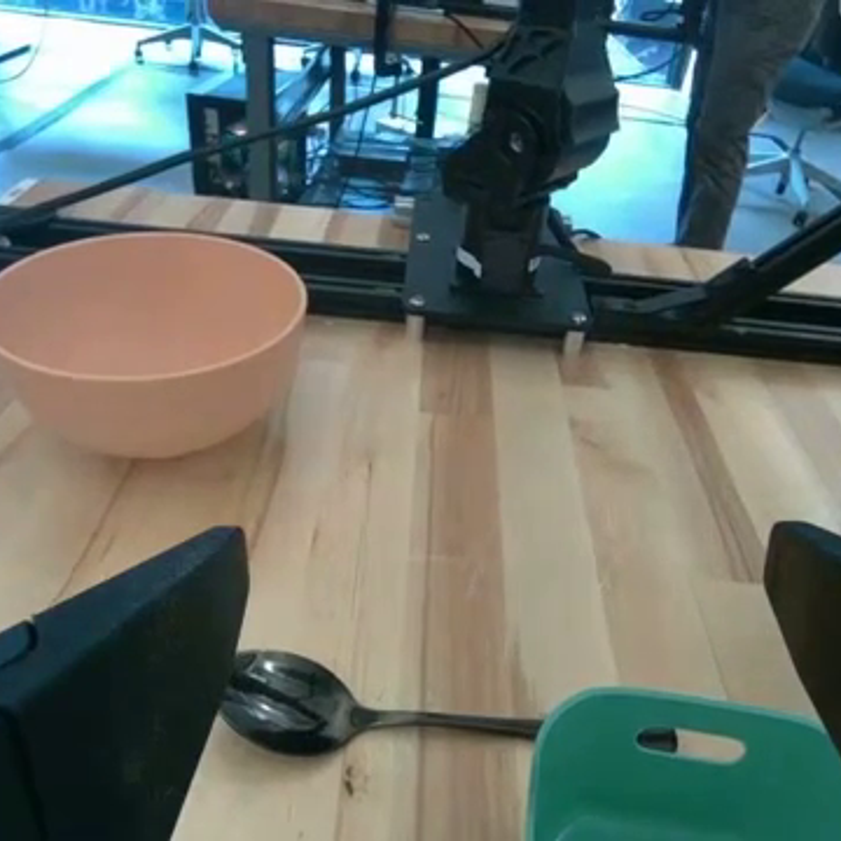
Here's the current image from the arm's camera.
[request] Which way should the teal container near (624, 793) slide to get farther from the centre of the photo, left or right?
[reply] right
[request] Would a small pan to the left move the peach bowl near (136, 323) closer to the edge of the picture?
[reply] no
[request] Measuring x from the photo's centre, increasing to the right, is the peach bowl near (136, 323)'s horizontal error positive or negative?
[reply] negative
